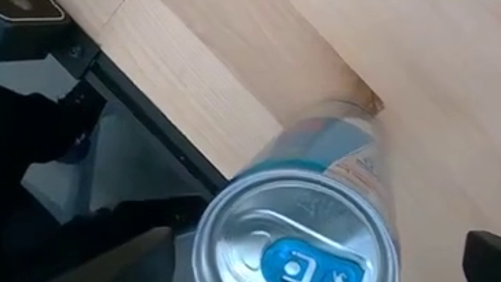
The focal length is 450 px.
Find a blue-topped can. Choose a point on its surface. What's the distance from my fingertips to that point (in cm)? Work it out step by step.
Where the fingertips would meet: pixel (323, 239), depth ~ 10.9 cm
Blue-topped can: pixel (296, 246), depth ~ 11.1 cm
Forward = object depth - fingertip depth = 11.1 - 10.9 = 0.2 cm
Right of the fingertips ~ -0.6 cm
Down from the fingertips ~ 0.2 cm
Straight-line distance = sqrt(forward**2 + right**2 + down**2) = sqrt(0.2**2 + (-0.6)**2 + 0.2**2) = 0.7 cm
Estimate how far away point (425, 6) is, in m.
0.21
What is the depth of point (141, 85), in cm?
24.8
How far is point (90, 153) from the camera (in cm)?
104.9
